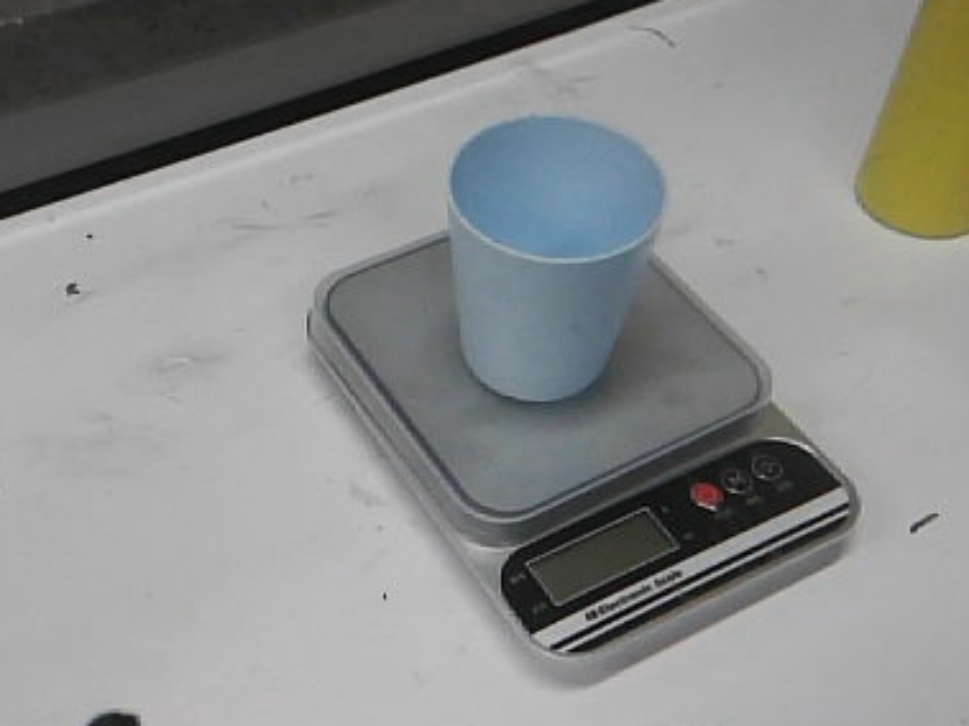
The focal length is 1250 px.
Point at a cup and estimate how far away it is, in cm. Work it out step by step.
Location: (553, 195)
Endpoints: (498, 388), (577, 119)
Span in pixels = √((577 - 498)² + (388 - 119)²) = 280 px
True span ≈ 9.9 cm
Depth = focal length · true span / span in pixels = 1250 · 9.9 / 280 = 44.2 cm
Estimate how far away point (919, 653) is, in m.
0.458
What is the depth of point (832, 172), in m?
0.627
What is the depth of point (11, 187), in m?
0.593
